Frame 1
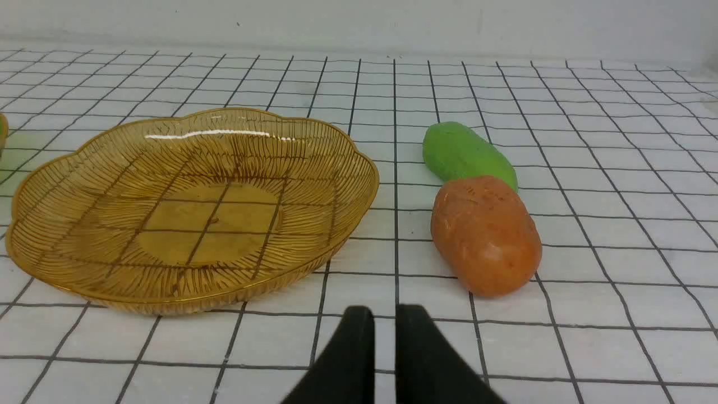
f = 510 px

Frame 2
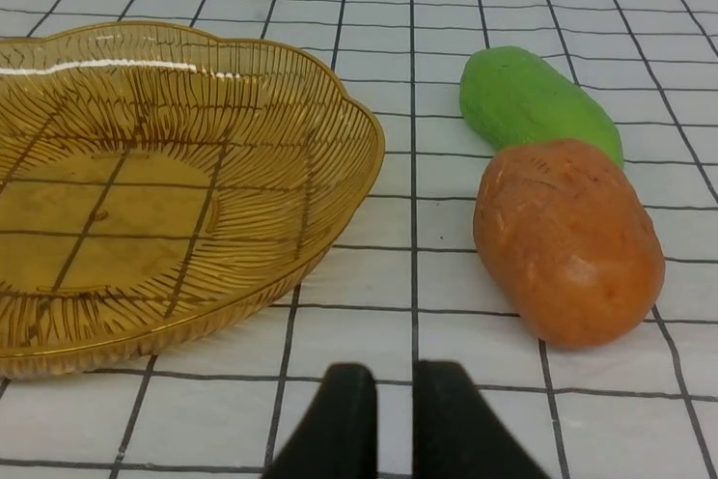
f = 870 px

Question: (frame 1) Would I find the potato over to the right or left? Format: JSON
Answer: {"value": "right"}

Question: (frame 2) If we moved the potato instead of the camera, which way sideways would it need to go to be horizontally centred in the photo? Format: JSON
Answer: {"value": "left"}

